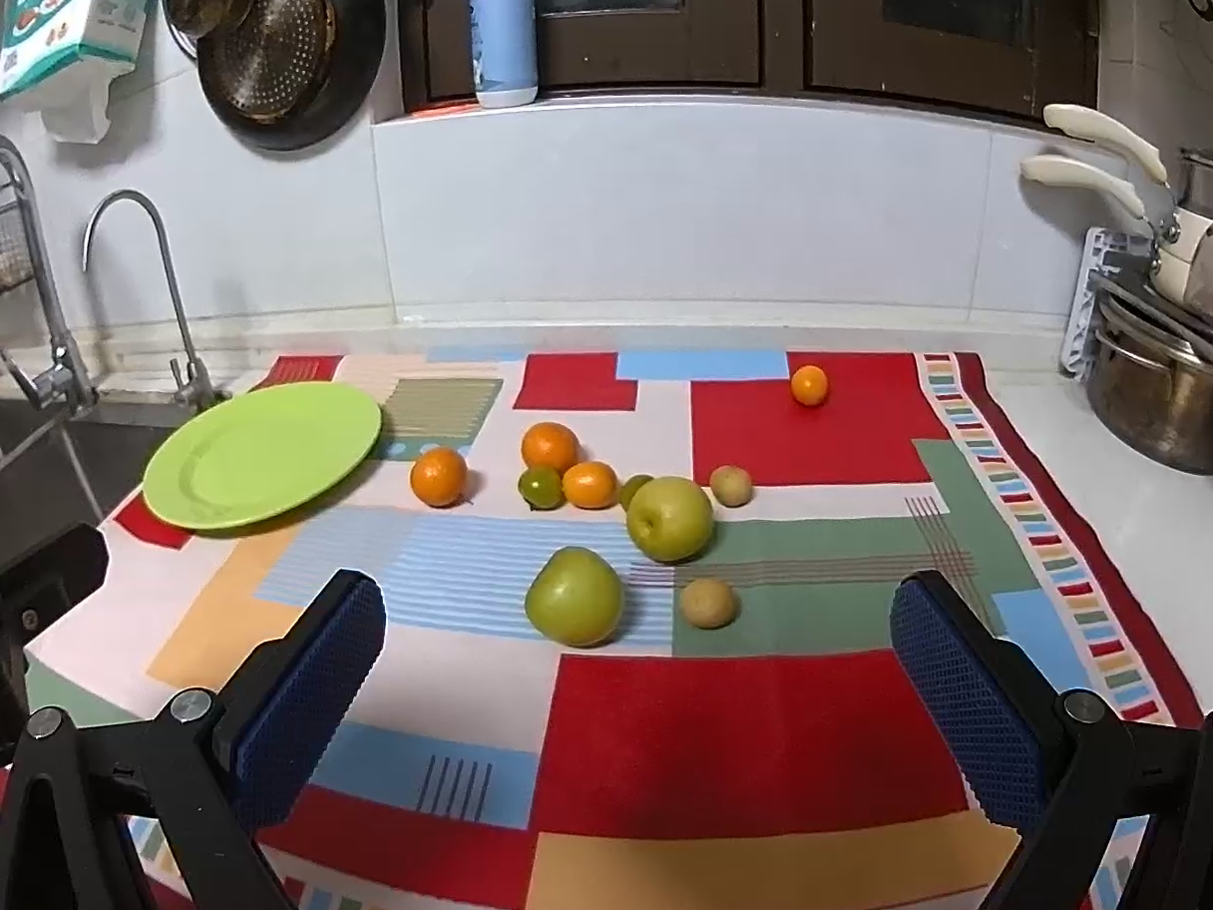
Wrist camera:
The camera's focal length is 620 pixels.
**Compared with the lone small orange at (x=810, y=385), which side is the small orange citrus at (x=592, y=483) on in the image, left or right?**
Left

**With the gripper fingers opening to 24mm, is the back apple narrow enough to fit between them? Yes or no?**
No

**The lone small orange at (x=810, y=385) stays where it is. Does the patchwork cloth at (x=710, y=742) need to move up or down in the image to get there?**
Up

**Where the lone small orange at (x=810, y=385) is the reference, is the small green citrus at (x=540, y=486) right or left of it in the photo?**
Left

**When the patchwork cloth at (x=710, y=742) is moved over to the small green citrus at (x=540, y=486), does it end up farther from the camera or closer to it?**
Farther

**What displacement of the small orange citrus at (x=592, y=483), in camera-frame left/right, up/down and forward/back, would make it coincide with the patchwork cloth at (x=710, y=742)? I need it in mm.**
Right 62mm, down 98mm, back 145mm

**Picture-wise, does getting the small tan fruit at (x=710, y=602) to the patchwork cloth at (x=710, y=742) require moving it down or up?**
Down

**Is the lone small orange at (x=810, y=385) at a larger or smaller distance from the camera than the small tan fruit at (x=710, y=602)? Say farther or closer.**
Farther

